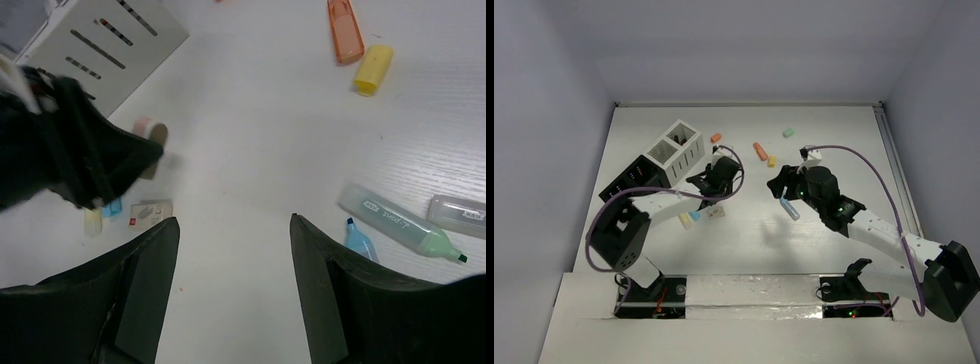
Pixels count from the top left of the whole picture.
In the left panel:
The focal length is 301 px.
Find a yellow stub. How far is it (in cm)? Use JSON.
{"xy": [373, 70], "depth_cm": 27.4}
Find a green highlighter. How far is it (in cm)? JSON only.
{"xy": [398, 220], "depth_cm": 24.1}
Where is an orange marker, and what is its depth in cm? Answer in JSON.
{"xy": [343, 31], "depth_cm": 30.1}
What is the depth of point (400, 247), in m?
0.25
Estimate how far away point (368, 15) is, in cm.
30.6
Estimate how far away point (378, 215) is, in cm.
25.0
